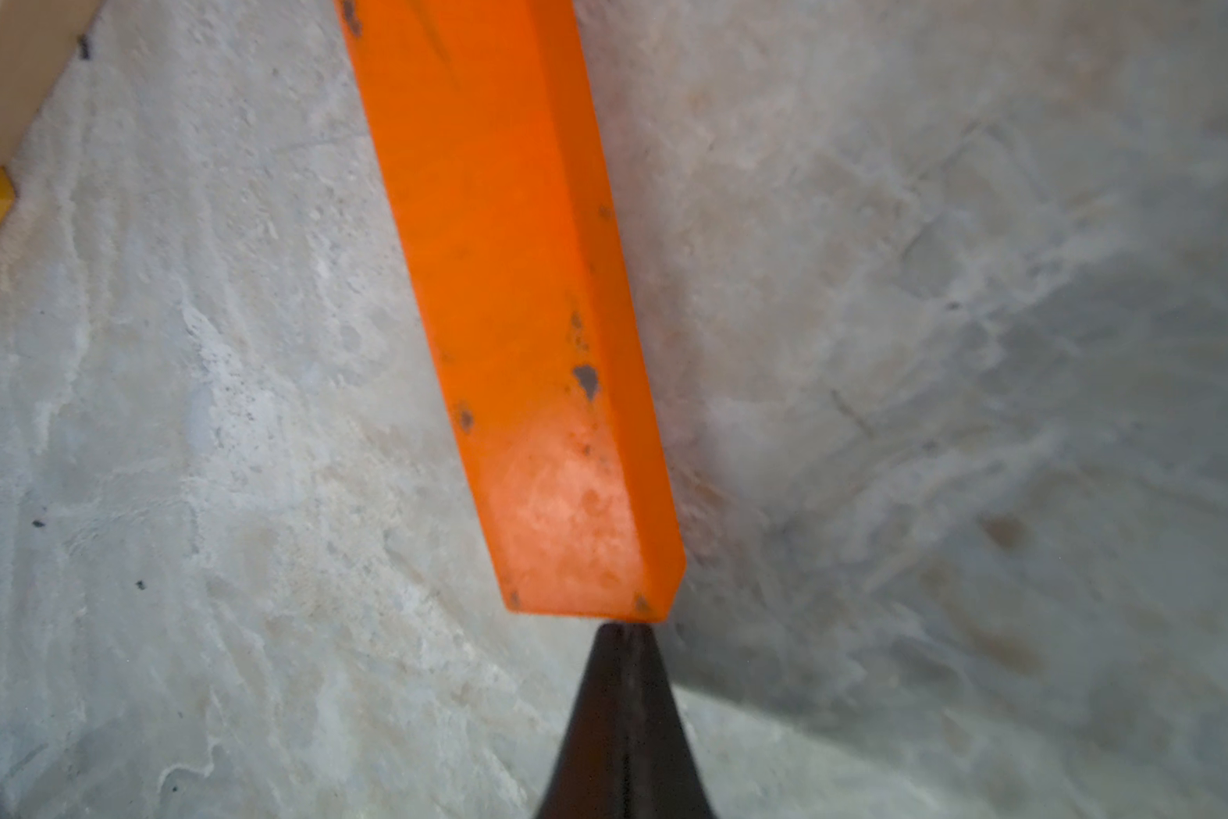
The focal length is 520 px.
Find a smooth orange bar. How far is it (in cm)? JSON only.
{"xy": [457, 20], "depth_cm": 6.4}
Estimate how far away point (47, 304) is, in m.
0.142
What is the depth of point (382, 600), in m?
0.121
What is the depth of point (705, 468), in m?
0.083
